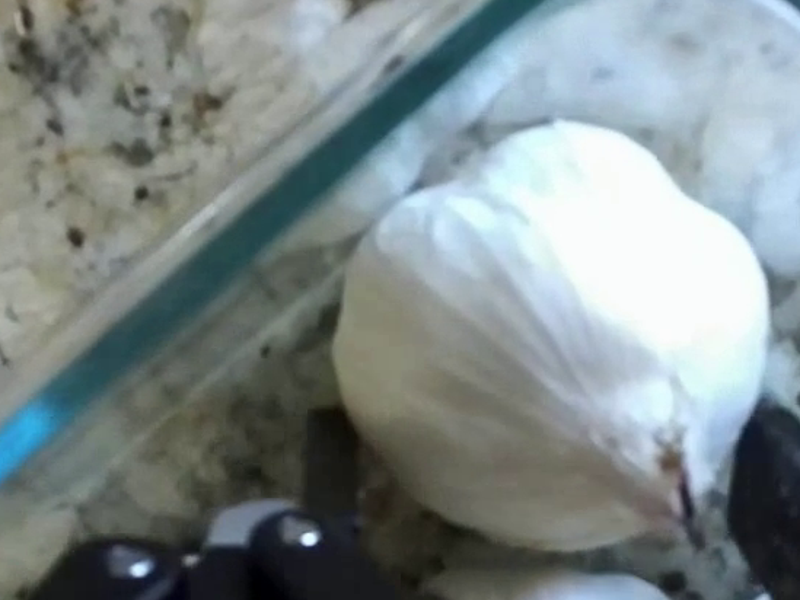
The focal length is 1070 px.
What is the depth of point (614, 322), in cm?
14.2
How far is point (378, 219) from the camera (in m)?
0.160
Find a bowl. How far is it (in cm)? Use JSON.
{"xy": [681, 19], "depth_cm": 16.6}
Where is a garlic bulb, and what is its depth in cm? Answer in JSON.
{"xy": [551, 335], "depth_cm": 14.3}
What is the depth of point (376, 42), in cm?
16.7
